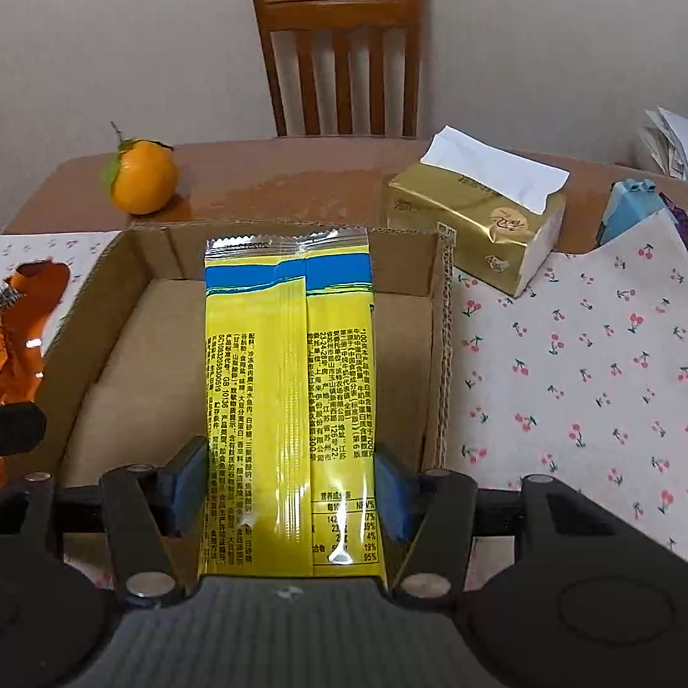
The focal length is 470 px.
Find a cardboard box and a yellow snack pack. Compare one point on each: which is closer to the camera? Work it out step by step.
Cardboard box: pixel (123, 388), depth: about 33.8 cm
Yellow snack pack: pixel (290, 362), depth: about 14.8 cm
Comparison: 14.8 < 33.8
Answer: yellow snack pack
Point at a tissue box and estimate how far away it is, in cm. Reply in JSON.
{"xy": [635, 201], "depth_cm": 30.7}
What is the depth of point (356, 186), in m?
0.475
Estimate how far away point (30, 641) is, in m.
0.040
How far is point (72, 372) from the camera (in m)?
0.314
